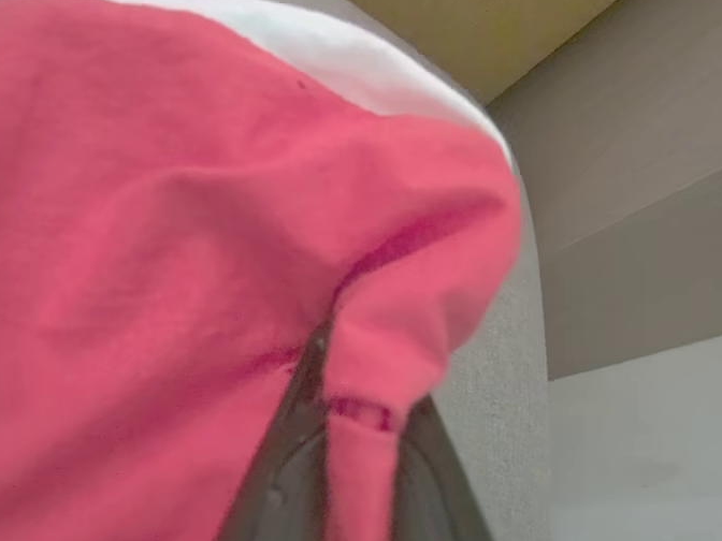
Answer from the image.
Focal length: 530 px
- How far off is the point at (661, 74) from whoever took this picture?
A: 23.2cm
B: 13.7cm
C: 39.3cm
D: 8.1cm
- C
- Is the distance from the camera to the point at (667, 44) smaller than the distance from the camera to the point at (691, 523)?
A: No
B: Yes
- B
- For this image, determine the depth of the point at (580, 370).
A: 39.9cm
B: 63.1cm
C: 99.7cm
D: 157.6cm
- B
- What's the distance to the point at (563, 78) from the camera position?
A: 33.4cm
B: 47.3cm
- B
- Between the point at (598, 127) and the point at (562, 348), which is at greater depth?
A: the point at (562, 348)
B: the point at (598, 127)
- A
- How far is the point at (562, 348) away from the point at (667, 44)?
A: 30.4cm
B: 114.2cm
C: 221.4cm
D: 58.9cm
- A
